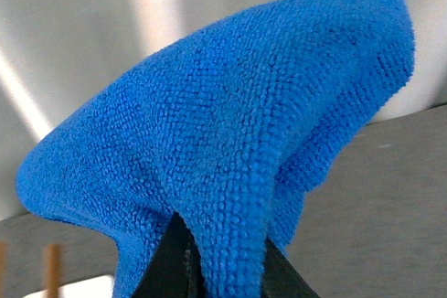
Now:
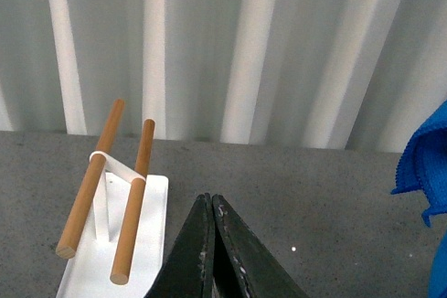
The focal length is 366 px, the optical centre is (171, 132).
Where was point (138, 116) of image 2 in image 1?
hidden
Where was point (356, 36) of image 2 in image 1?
hidden
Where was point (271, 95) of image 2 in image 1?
hidden
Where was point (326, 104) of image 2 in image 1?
hidden
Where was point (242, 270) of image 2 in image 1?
on the gripper
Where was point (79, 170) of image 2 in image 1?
[7, 295]
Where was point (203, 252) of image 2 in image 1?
on the gripper
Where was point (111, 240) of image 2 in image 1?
out of view
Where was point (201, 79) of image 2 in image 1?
hidden
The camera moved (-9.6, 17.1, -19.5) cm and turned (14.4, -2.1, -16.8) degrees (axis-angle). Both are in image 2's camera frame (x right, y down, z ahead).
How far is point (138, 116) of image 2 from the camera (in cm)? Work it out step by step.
In image 1: hidden, so can't triangulate
Estimated depth ≈ 67.5 cm
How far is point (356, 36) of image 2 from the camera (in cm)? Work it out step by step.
In image 1: hidden, so can't triangulate
Estimated depth ≈ 55.2 cm
